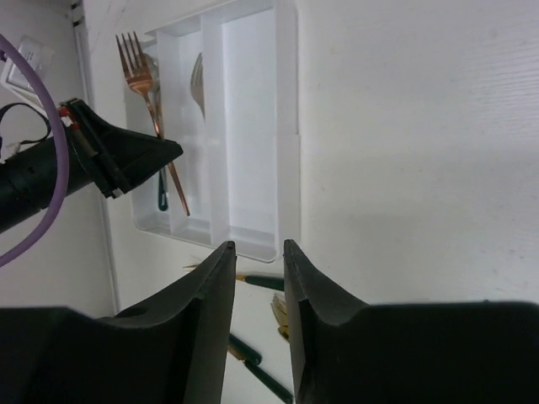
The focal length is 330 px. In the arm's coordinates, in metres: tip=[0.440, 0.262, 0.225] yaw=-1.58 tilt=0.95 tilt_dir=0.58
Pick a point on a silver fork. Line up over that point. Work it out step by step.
Silver fork: pixel (197, 76)
Spot straight below the gripper: (396, 201)
Offset right in the image ≈ -0.245 m
Offset up in the image ≈ 0.144 m
Image right, in the arm's axes = (cos(yaw), sin(yaw)) = (cos(-1.58), sin(-1.58)) = (-0.009, -1.000)
Image up, in the arm's axes = (-sin(yaw), cos(yaw)) = (1.000, -0.009)
Move = offset right × image right + offset up × image up = -0.245 × (-0.009, -1.000) + 0.144 × (1.000, -0.009) = (0.146, 0.244) m
Target = tip + move = (0.440, 0.262) + (0.146, 0.244) = (0.586, 0.506) m
Length of the move = √(0.146² + 0.244²) = 0.284 m
Lined up already (within 0.02 m)? 0.284 ≥ 0.02, so no
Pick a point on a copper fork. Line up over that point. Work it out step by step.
Copper fork: pixel (137, 73)
Spot straight below the gripper: (396, 201)
Offset right in the image ≈ -0.319 m
Offset up in the image ≈ 0.152 m
Image right, in the arm's axes = (cos(yaw), sin(yaw)) = (cos(-1.58), sin(-1.58)) = (-0.009, -1.000)
Image up, in the arm's axes = (-sin(yaw), cos(yaw)) = (1.000, -0.009)
Move = offset right × image right + offset up × image up = -0.319 × (-0.009, -1.000) + 0.152 × (1.000, -0.009) = (0.155, 0.318) m
Target = tip + move = (0.440, 0.262) + (0.155, 0.318) = (0.595, 0.580) m
Length of the move = √(0.155² + 0.318²) = 0.354 m
Lined up already (within 0.02 m)? 0.354 ≥ 0.02, so no
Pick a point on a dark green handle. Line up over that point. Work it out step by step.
Dark green handle: pixel (280, 390)
Spot straight below the gripper: (396, 201)
Offset right in the image ≈ -0.138 m
Offset up in the image ≈ -0.254 m
Image right, in the arm's axes = (cos(yaw), sin(yaw)) = (cos(-1.58), sin(-1.58)) = (-0.009, -1.000)
Image up, in the arm's axes = (-sin(yaw), cos(yaw)) = (1.000, -0.009)
Move = offset right × image right + offset up × image up = -0.138 × (-0.009, -1.000) + (-0.254) × (1.000, -0.009) = (-0.253, 0.140) m
Target = tip + move = (0.440, 0.262) + (-0.253, 0.140) = (0.187, 0.402) m
Length of the move = √((-0.253)² + 0.140²) = 0.289 m
Lined up already (within 0.02 m)? 0.289 ≥ 0.02, so no
